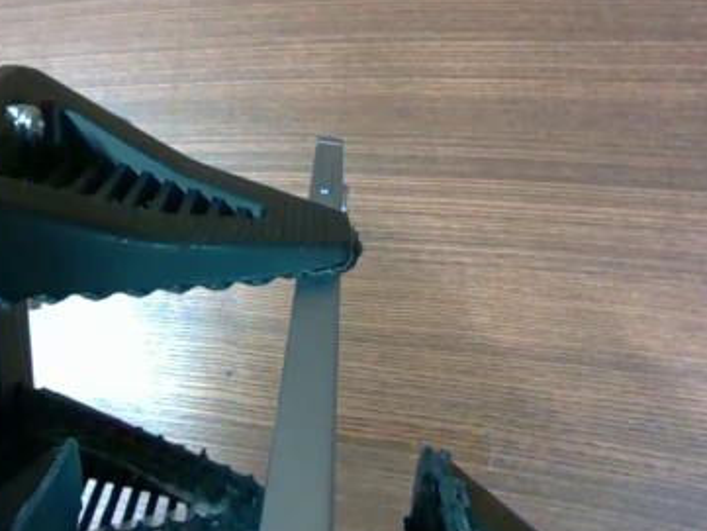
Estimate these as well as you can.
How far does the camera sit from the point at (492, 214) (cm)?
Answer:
38.1 cm.
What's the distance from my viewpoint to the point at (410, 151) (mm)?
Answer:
394 mm.
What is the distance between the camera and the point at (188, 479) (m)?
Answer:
0.151 m.
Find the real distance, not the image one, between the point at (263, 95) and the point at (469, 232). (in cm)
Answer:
15.8 cm.
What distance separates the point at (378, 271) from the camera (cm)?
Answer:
37.6 cm.
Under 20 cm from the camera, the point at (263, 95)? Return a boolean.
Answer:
False
